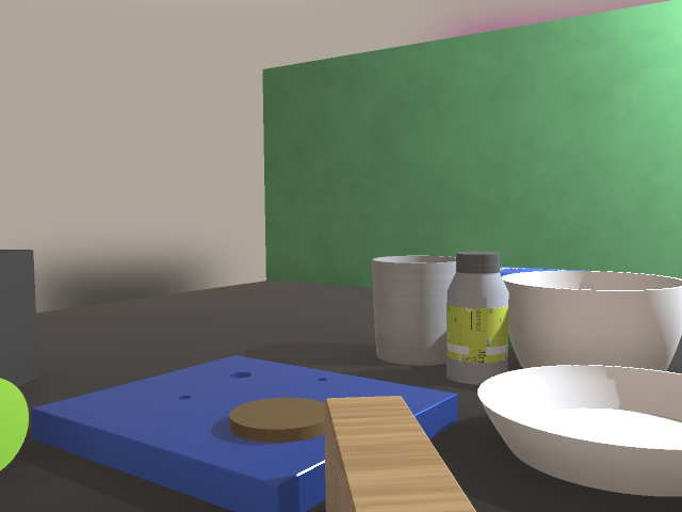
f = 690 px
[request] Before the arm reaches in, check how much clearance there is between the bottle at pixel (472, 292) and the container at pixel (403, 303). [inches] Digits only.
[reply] 0.8
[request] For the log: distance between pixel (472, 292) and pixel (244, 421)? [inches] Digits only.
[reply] 8.0
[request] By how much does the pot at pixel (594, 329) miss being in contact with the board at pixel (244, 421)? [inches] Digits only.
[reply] 4.5
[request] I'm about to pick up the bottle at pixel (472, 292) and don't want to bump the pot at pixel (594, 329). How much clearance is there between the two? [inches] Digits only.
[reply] 0.3
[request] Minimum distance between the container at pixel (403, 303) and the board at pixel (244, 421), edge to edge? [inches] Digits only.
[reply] 4.0
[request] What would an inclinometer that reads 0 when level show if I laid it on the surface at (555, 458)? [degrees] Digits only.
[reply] 58
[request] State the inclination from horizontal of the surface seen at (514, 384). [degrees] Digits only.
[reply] 61
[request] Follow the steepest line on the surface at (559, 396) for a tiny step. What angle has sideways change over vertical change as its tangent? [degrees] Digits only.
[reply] 33
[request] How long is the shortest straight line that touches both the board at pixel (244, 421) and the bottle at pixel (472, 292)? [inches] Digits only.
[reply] 3.1
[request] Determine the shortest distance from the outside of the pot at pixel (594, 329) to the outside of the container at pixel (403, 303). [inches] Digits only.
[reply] 1.2
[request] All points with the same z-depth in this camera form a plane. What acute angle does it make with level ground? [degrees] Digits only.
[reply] 86
